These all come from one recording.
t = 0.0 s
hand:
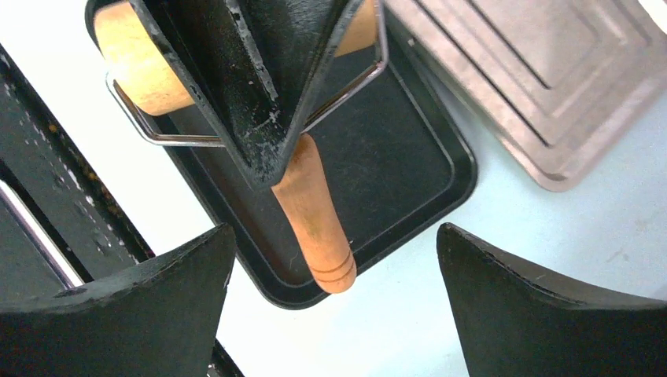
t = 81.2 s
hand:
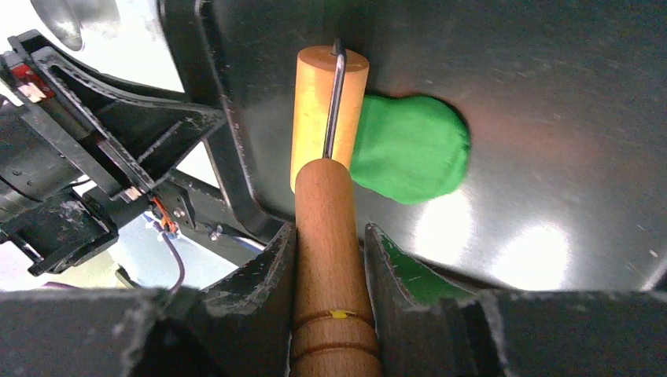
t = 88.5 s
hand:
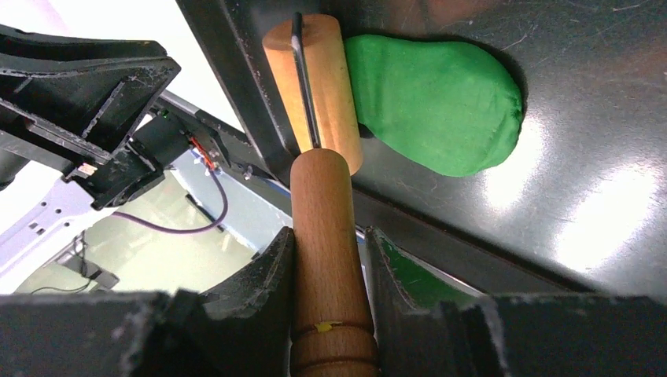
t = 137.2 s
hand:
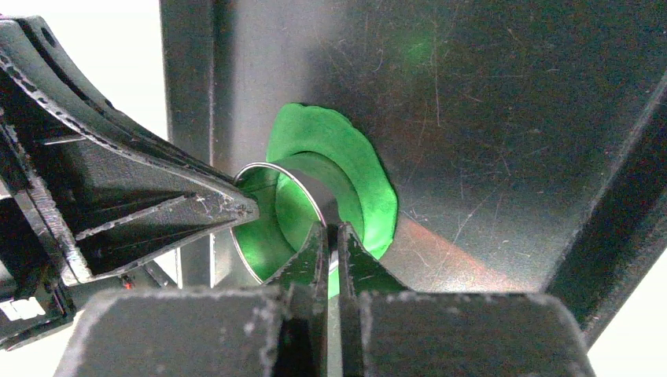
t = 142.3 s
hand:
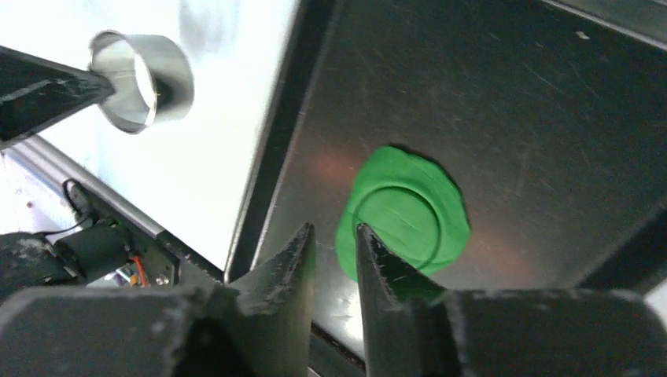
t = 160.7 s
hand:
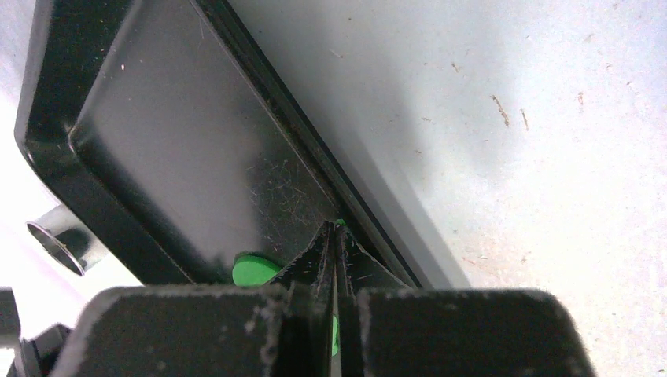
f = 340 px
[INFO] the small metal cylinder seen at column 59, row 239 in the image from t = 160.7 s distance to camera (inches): 12
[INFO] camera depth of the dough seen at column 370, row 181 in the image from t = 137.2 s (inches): 6
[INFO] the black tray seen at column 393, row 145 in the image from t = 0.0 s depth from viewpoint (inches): 14
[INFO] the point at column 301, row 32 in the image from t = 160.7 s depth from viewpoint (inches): 4
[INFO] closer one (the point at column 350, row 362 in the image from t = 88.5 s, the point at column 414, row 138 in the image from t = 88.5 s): point at column 350, row 362 in the image from t = 88.5 s
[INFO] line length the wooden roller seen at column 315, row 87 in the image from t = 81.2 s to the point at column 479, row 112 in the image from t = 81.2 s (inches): 3
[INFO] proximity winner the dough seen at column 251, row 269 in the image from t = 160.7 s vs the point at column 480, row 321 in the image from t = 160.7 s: point at column 480, row 321 in the image from t = 160.7 s
